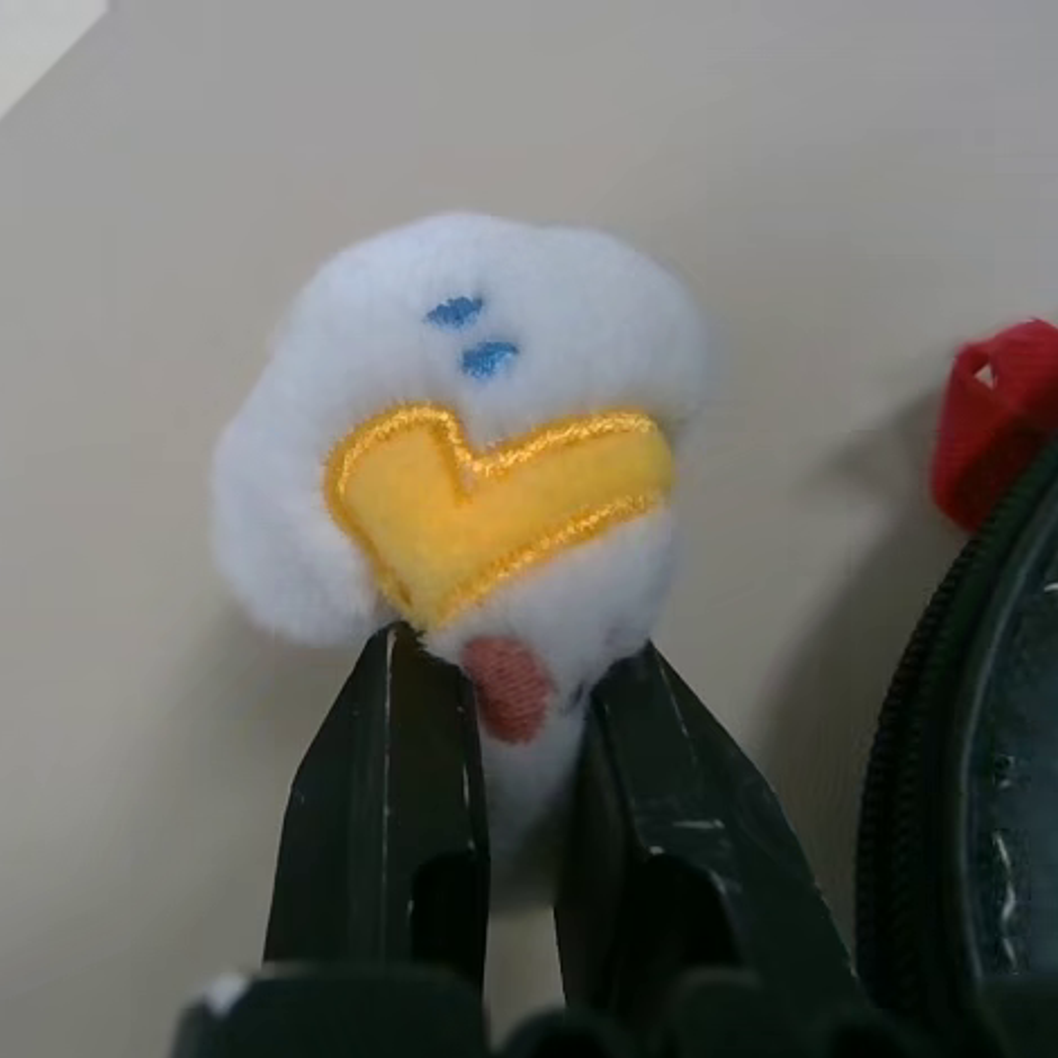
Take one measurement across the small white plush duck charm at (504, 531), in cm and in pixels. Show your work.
True size ≈ 4.4 cm
Edges: (245, 402), (660, 609)
Size in pixels = sqrt((660 - 245)^2 + (609 - 402)^2) = 464 px
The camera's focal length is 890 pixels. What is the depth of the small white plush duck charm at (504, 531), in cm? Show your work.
Depth = focal length * true size / size in pixels = 890 * 4.4 / 464 = 8.4 cm
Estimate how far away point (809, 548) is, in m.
0.121
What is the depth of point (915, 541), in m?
0.117
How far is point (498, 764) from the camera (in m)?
0.074
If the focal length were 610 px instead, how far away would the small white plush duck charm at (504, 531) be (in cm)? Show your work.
Depth = focal length * true size / size in pixels = 610 * 4.4 / 464 = 5.8 cm
